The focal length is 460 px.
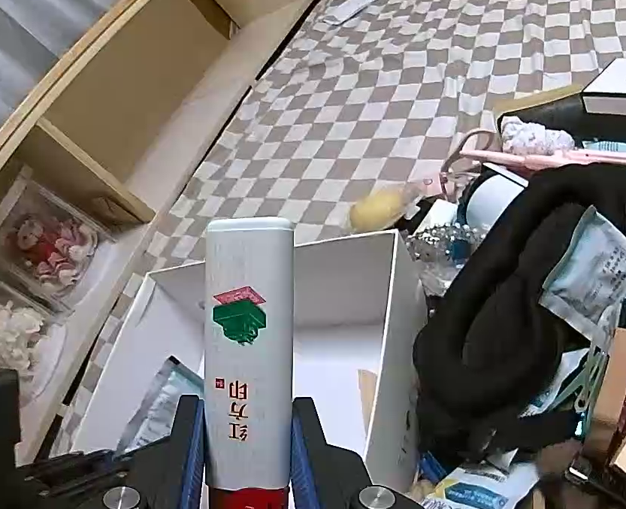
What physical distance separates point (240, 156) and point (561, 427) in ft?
2.012

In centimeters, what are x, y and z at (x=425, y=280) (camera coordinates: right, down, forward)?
(8.9, 1.9, 35.9)

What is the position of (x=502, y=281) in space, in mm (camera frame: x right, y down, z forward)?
(127, 16, 291)

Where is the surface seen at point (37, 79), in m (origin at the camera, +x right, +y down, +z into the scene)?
(-0.556, -0.381, 0.794)

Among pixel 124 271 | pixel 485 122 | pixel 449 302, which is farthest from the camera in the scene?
pixel 124 271

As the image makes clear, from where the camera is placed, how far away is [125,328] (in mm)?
403

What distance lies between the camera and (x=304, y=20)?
0.973 metres

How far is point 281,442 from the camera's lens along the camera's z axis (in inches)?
4.01

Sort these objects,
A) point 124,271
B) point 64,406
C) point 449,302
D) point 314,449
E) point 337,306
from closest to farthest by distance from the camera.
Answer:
point 314,449, point 449,302, point 337,306, point 64,406, point 124,271

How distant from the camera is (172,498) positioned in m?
0.075

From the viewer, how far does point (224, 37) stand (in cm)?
111.5

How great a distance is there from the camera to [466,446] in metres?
0.261

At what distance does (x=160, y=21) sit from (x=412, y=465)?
1.057 m

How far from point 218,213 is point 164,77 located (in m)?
0.512

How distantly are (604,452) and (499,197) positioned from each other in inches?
8.27

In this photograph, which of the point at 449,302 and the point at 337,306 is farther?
the point at 337,306

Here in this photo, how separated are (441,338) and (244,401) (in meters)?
0.215

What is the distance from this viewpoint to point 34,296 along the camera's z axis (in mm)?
648

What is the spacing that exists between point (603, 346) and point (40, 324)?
72.6cm

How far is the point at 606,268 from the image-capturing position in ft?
0.783

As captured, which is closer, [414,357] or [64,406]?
[414,357]

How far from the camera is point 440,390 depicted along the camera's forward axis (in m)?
0.277
